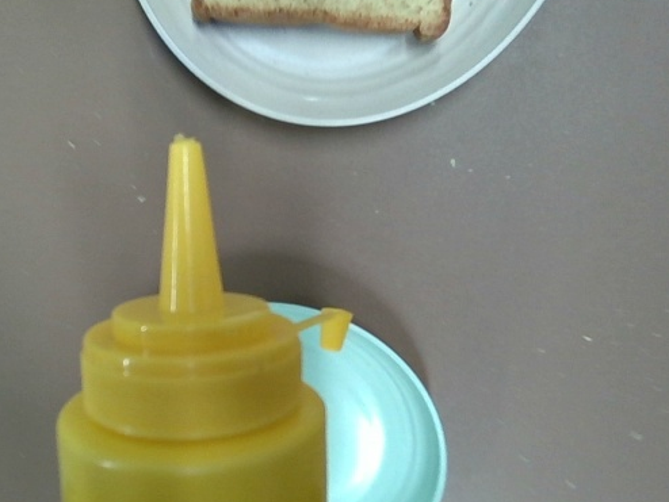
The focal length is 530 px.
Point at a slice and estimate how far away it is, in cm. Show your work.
Location: (370, 6)
Edges: (192, 10), (450, 10)
Apparent span = 450 − 192 = 258 px
True span ≈ 11.6 cm
Depth = focal length × true span / apparent span = 530 × 11.6 / 258 = 23.8 cm
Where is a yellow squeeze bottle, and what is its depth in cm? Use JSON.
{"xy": [192, 436], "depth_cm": 7.7}
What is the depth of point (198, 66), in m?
0.248
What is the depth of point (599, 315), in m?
0.278
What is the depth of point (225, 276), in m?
0.302
